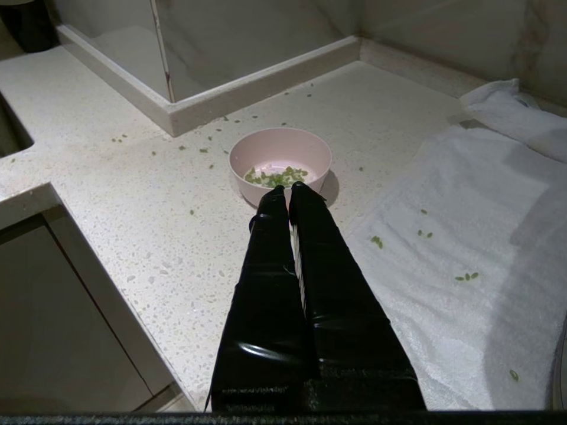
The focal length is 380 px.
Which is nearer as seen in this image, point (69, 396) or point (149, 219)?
point (149, 219)

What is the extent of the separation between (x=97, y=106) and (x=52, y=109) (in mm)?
75

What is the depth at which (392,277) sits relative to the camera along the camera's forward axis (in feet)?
1.233

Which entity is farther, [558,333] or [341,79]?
[341,79]

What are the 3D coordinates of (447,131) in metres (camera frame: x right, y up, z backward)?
(0.232, 0.116, -0.559)

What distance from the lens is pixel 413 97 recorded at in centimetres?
63.8

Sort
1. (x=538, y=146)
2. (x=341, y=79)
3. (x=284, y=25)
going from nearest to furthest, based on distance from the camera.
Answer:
(x=538, y=146) < (x=284, y=25) < (x=341, y=79)

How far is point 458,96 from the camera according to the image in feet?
2.079

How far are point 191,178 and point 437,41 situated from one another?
46.9cm

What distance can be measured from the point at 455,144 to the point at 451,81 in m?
0.177

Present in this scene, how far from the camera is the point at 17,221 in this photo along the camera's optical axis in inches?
18.66

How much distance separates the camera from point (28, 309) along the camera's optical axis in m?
0.569

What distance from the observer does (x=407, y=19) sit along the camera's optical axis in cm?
66.2

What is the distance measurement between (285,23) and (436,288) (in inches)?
18.14

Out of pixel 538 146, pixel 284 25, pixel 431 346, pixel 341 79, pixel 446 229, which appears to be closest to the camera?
pixel 431 346

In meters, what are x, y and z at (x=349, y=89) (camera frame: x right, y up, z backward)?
(0.110, 0.210, -0.659)

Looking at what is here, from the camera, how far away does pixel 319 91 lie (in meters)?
0.655

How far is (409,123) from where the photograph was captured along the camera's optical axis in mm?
581

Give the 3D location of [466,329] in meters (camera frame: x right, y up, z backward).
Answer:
(0.156, -0.100, -0.335)

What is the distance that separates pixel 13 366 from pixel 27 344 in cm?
4.8

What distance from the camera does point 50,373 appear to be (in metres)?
0.675

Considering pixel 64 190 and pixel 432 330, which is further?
pixel 64 190

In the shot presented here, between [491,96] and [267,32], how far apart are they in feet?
1.100
